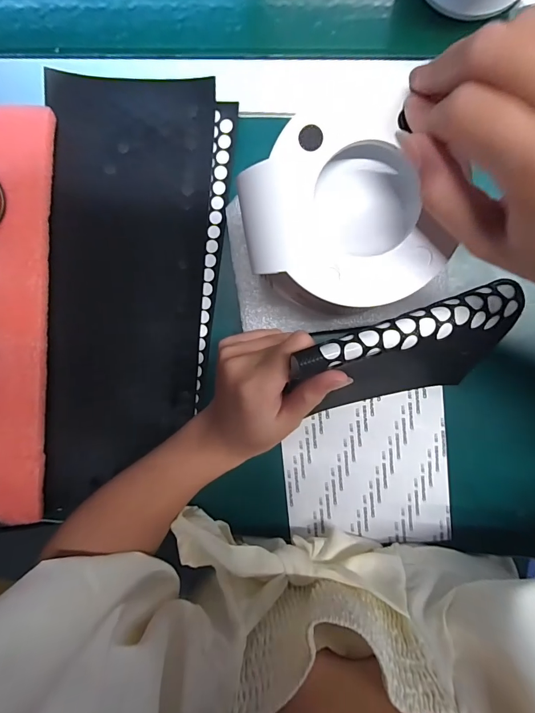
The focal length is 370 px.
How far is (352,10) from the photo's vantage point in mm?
280

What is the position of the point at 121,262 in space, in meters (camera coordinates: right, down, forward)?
(-0.120, -0.077, 0.308)

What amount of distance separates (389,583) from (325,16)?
411mm

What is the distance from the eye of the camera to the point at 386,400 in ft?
1.008

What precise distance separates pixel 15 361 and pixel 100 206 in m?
0.142

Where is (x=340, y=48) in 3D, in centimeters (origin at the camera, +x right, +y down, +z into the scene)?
(5.7, -24.0, 29.1)

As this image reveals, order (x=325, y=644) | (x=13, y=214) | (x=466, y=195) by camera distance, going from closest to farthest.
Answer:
(x=466, y=195) → (x=325, y=644) → (x=13, y=214)

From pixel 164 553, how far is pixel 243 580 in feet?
0.243

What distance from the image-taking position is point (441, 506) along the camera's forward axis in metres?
0.313

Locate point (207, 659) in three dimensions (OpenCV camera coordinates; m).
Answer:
(-0.034, 0.173, 0.214)

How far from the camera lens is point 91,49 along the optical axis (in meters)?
0.298

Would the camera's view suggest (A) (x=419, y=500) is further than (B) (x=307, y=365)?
Yes

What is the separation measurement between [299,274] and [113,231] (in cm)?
19.9

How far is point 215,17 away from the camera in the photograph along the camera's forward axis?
0.290m

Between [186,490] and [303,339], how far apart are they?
153mm

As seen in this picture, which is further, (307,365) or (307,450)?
(307,450)

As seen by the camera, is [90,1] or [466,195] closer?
[466,195]

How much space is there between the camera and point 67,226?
303mm

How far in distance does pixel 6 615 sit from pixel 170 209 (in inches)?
11.55

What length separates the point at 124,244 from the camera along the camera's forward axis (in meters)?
0.305

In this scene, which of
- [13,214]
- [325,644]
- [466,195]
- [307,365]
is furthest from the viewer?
[13,214]

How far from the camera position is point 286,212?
17.4 centimetres

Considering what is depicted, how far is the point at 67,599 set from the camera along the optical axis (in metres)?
0.237
